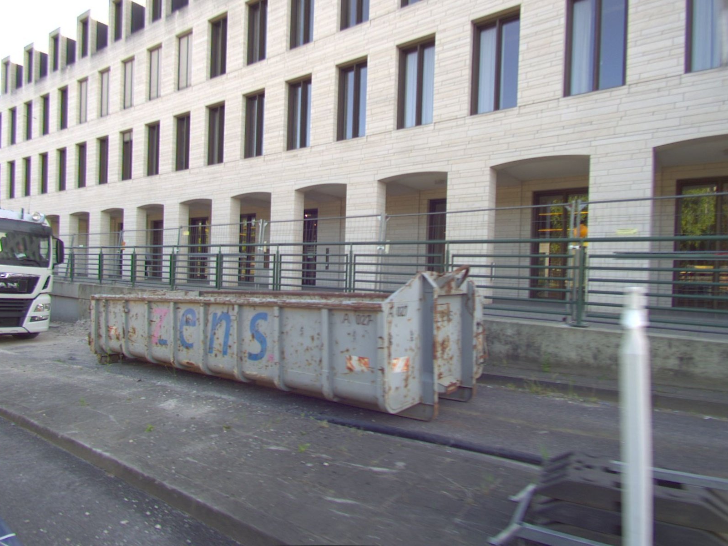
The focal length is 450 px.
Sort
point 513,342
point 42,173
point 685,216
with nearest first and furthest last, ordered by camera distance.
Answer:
point 513,342
point 685,216
point 42,173

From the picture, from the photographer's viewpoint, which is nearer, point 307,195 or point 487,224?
point 487,224

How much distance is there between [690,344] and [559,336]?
4.71 feet

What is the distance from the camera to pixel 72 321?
49.3 feet

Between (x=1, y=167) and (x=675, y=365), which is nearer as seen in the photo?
(x=675, y=365)

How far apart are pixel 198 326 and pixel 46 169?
1193 inches

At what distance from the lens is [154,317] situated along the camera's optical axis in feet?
22.3

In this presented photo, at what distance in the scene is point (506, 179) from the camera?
47.5ft

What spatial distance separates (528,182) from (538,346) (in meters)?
9.33

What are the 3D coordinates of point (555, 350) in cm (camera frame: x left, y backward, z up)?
(-267, -659, -106)

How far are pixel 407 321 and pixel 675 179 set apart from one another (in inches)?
457

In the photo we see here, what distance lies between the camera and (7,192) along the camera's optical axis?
30.7 meters

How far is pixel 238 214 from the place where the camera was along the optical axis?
62.0 ft

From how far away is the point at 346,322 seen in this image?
4601 millimetres

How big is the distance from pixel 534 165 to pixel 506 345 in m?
7.65

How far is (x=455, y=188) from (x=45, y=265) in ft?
42.1

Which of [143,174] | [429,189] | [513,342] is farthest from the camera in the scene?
[143,174]

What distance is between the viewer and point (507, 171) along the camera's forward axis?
13.6 m

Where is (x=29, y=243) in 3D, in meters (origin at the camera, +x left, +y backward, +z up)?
(9.89, -12.72, 0.84)

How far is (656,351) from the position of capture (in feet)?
19.5

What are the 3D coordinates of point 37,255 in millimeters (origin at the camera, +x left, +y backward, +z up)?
(8664, -11432, 451)

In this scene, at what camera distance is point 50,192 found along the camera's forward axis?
27330 mm

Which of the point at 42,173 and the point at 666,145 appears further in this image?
the point at 42,173
